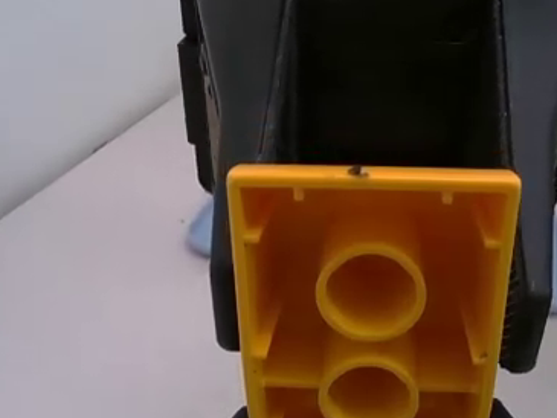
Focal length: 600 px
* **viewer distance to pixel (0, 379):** 42.3 cm
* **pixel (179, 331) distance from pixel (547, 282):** 42.0 cm
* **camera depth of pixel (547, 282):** 7.6 cm
